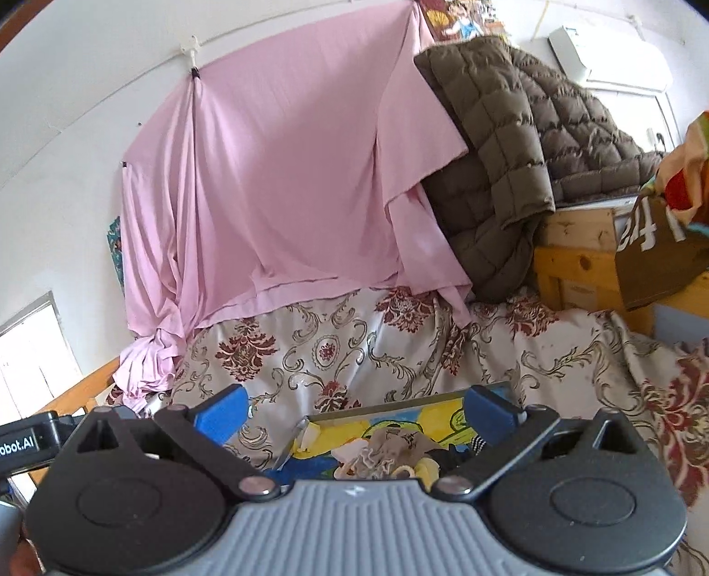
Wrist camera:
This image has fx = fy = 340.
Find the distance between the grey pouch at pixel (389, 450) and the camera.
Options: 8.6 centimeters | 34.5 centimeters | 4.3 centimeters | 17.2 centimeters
34.5 centimeters
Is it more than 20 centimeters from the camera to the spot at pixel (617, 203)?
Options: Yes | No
Yes
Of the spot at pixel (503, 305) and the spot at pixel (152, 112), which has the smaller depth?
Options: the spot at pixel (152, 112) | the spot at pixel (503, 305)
the spot at pixel (503, 305)
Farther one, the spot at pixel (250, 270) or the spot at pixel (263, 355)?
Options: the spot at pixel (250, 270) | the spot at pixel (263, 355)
the spot at pixel (250, 270)
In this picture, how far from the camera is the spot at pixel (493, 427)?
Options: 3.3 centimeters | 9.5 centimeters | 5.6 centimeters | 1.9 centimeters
9.5 centimeters
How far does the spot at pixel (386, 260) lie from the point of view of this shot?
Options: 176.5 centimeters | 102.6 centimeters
102.6 centimeters
